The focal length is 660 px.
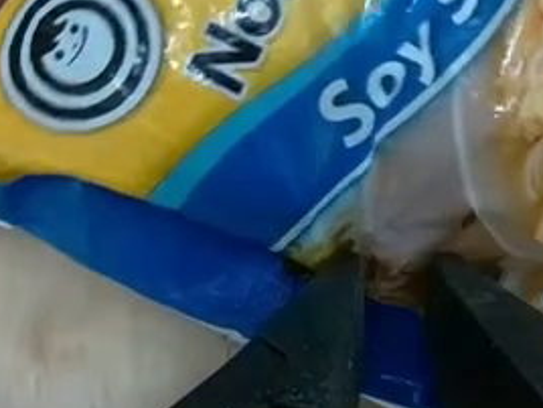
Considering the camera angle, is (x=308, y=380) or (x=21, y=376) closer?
(x=308, y=380)

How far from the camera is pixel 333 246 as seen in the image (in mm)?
94

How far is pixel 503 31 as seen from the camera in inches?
3.30

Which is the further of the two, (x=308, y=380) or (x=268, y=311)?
(x=268, y=311)

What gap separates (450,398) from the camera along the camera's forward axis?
0.09 m

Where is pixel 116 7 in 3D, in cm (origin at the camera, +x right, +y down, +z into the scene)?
(-2.0, -2.6, 9.0)

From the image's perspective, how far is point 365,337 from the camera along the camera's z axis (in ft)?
0.31

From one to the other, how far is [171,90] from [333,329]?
0.04m

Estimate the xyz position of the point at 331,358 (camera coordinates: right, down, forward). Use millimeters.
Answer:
(7, 16, 71)

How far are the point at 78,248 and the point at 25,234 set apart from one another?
0.038ft

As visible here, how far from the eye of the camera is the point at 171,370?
0.313ft

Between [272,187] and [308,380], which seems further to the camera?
[272,187]

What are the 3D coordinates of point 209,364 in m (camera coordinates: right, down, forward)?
(-0.008, 0.022, 0.096)

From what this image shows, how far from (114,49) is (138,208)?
0.02 meters

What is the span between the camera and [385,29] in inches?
3.35

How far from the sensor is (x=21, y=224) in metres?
0.10

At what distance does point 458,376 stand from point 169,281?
41 millimetres

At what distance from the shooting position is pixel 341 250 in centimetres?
9.6

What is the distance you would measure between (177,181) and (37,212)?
0.067ft

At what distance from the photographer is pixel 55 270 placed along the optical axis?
0.10 m
